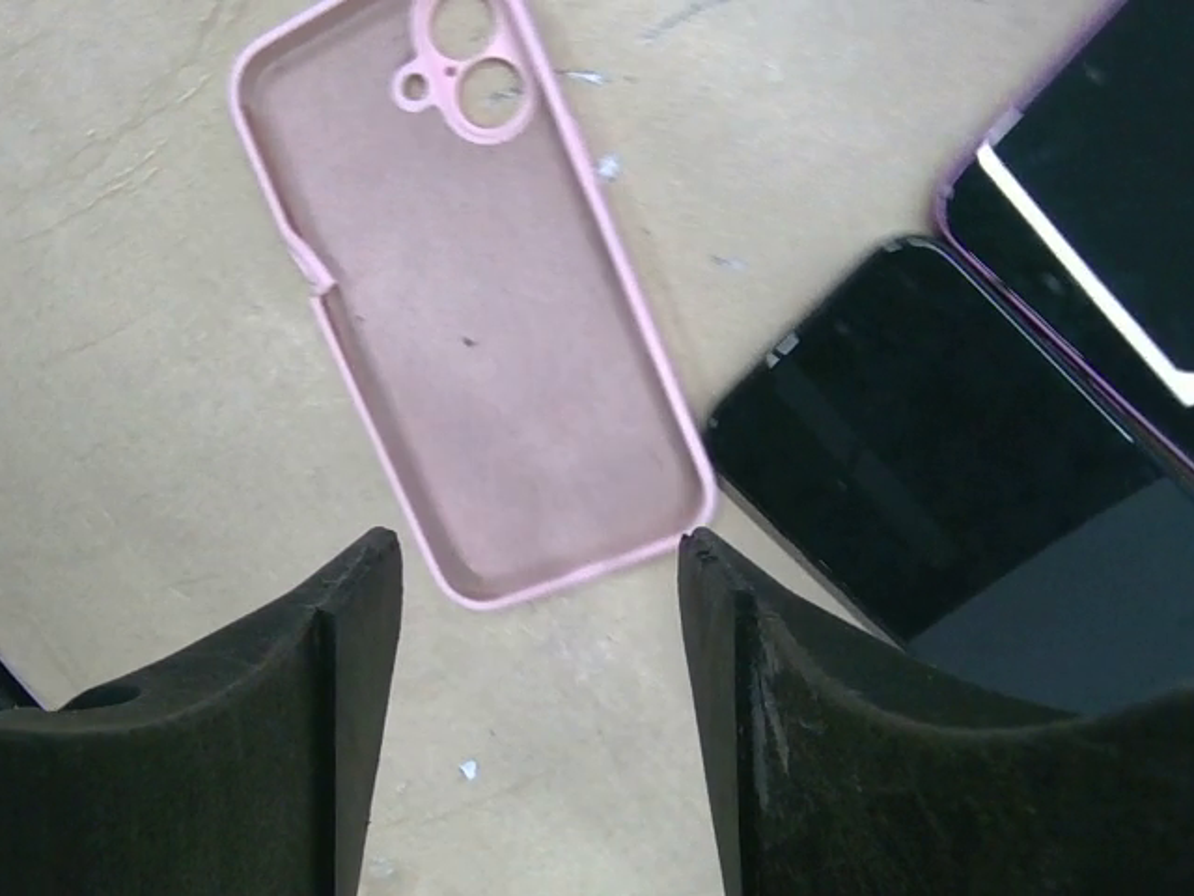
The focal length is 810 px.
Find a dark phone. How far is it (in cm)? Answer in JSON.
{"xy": [909, 439], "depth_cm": 18.7}
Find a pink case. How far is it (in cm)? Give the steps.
Position in the image: (443, 219)
Endpoints: (331, 343), (613, 228)
Span in pixels = √((613 - 331)² + (343 - 228)²) = 305 px
Actual span ≈ 7.8 cm
Distance = focal length × actual span / span in pixels = 810 × 7.8 / 305 = 20.7 cm
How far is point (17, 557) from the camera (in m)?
0.238
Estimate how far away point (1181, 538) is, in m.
0.182
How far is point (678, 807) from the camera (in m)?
0.220
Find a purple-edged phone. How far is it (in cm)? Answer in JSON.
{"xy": [1135, 196], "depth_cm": 17.0}
